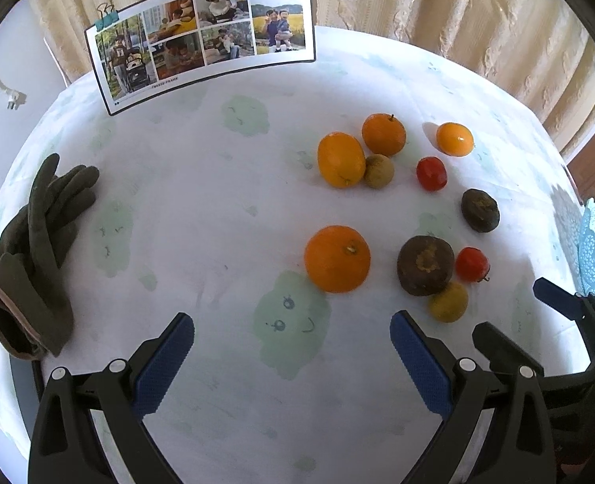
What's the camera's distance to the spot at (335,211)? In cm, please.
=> Estimated at 17.3 cm.
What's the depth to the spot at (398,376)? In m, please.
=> Its depth is about 0.130 m.
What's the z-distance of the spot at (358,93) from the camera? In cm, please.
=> Depth: 23.8 cm.
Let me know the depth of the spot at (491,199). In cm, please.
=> Maybe 15.9 cm.
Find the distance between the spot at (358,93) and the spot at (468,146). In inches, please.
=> The distance is about 5.3 in.
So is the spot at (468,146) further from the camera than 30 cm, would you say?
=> no
